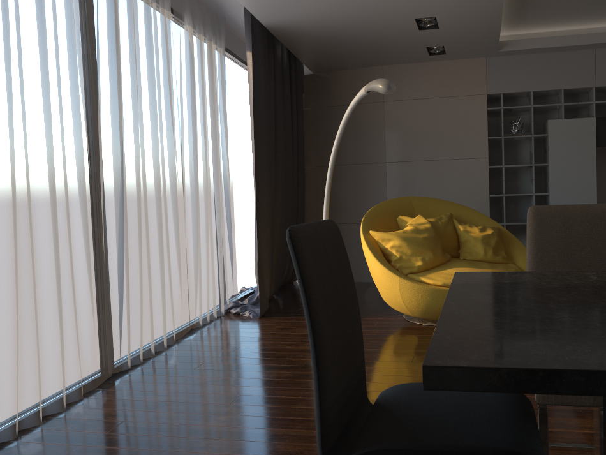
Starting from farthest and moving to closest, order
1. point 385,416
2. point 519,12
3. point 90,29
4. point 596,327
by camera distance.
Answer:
1. point 519,12
2. point 90,29
3. point 385,416
4. point 596,327

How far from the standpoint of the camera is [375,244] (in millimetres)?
4399

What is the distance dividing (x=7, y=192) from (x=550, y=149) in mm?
5114

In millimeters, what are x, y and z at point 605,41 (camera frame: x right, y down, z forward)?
(3075, -1896, 5376)

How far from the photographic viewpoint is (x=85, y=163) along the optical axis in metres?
3.22

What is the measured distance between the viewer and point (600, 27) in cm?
547

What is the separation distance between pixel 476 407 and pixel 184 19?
4.01m

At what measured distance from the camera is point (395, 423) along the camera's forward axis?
51.9 inches

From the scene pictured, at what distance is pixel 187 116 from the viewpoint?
4.53 metres

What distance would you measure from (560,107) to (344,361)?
5.55 metres

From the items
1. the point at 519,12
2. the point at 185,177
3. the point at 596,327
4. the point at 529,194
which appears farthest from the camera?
the point at 529,194

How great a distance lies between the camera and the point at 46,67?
2867 mm

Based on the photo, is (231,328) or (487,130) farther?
(487,130)

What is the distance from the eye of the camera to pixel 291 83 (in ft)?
20.5

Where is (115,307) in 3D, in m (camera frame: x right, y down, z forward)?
(-1.09, 0.47, 3.47)

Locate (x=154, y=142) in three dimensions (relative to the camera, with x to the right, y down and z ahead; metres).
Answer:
(-0.99, -0.57, 3.94)

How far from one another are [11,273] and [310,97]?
469 cm

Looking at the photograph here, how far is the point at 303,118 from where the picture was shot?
662cm

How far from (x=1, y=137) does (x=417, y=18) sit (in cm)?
342

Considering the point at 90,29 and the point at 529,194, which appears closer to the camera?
the point at 90,29

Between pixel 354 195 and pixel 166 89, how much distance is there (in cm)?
298

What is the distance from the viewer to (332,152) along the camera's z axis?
175 inches

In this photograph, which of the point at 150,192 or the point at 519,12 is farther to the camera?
the point at 519,12
